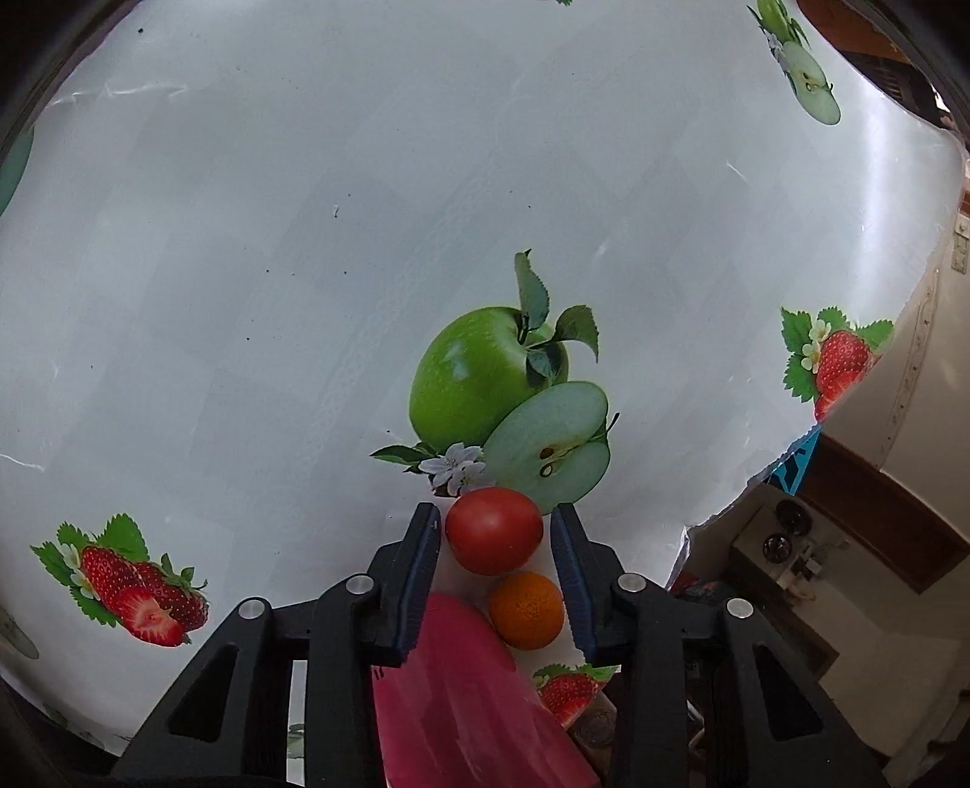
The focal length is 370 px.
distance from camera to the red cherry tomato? ~11.0 cm
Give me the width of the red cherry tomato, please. ~3.0 cm
